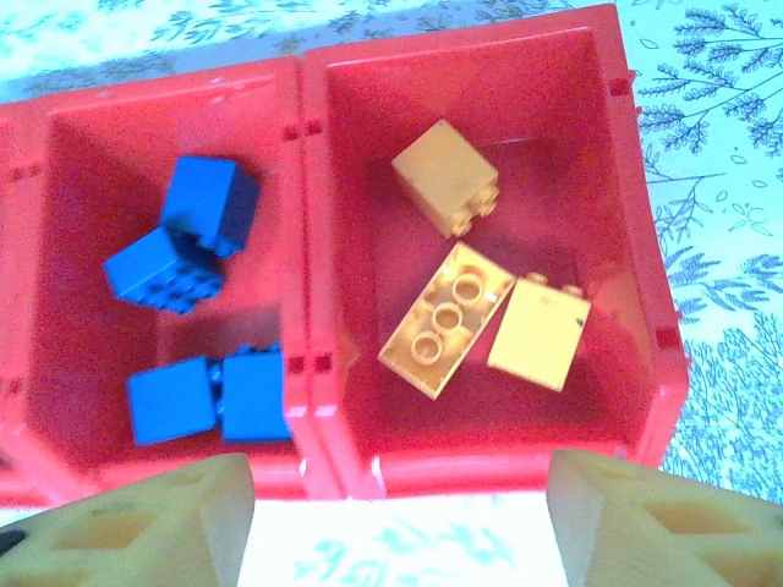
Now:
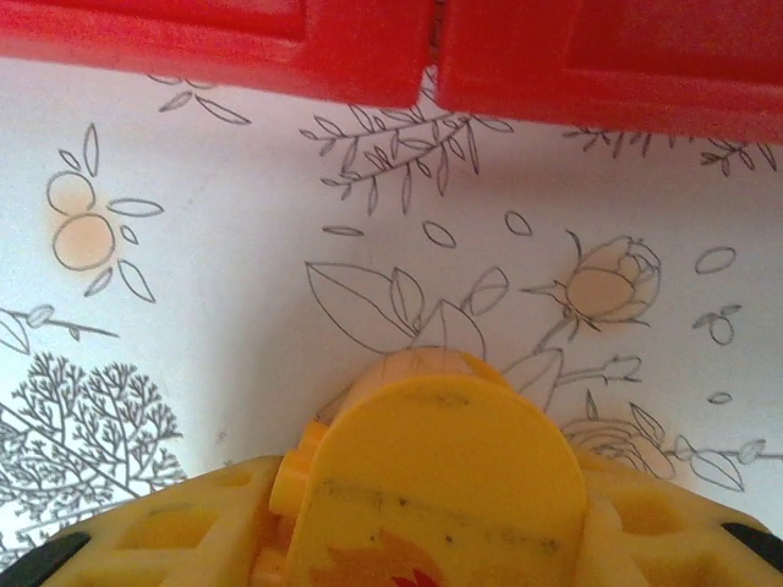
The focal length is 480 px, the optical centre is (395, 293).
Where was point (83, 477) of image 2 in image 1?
out of view
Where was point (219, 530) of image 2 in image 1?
on the gripper
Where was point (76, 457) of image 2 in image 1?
out of view
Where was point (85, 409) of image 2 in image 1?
out of view
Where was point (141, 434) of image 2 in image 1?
out of view
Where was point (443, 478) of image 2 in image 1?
out of view
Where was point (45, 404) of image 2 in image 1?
out of view
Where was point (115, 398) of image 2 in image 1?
out of view
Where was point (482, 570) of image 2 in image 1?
out of view
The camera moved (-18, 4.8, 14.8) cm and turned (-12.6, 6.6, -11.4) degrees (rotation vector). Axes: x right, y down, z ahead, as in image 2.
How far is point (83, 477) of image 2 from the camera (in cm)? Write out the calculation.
In image 1: out of view, so can't triangulate
Estimated depth ≈ 9.7 cm
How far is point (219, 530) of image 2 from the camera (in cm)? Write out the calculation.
In image 1: it moves with the camera, so can't triangulate
Estimated depth ≈ 6.3 cm
